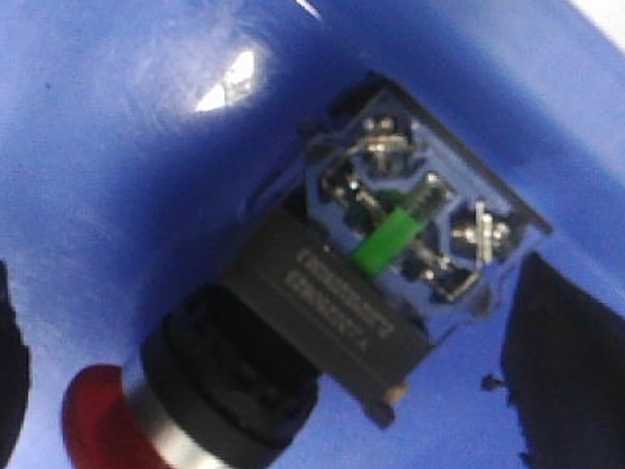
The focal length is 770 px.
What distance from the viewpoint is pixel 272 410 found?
12.1 cm

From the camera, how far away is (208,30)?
13.6cm

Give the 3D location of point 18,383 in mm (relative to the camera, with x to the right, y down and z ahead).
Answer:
(-41, 20, 108)

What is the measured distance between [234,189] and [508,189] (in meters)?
0.051

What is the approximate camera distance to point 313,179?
0.111m

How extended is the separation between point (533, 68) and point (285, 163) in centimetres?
4.5

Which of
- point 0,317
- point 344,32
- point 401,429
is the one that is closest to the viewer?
point 0,317

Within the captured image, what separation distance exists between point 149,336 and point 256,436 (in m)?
0.023

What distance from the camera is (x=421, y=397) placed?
0.514ft

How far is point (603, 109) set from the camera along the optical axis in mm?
115

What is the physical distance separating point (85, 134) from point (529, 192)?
0.272 feet

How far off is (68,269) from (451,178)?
0.078 meters

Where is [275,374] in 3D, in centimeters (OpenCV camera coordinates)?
(-0.6, 2.1, 12.1)

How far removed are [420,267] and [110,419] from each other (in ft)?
0.177

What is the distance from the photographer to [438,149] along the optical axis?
115 mm

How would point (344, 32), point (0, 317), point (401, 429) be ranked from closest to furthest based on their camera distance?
point (0, 317) < point (344, 32) < point (401, 429)

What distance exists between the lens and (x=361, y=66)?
0.446 feet

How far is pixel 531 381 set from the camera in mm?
110

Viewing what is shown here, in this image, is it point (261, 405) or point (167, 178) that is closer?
point (261, 405)

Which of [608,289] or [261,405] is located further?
[608,289]

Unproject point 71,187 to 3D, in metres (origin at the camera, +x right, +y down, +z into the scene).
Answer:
(-0.046, -0.009, 0.145)

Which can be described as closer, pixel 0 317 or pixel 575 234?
pixel 0 317

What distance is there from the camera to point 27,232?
14.8 cm
